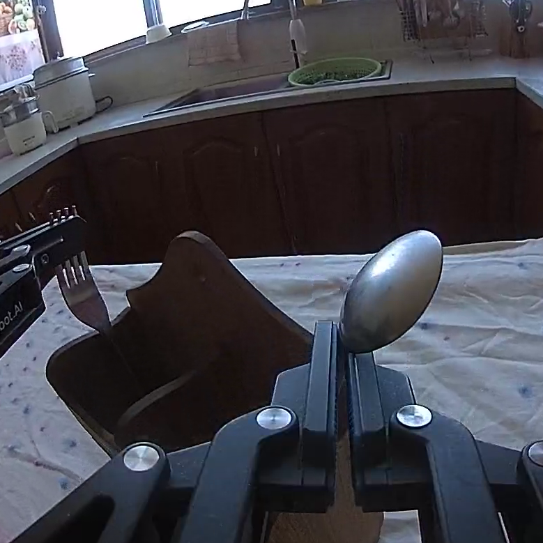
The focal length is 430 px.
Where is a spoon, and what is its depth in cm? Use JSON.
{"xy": [393, 291], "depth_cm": 10.6}
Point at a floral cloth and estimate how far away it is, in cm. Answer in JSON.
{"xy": [536, 371], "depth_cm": 28.6}
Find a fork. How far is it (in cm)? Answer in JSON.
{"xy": [83, 295], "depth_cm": 19.3}
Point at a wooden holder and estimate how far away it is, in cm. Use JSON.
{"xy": [194, 343], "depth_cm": 18.3}
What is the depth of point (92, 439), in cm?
27.6
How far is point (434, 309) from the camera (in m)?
0.369
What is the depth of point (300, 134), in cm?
120.4
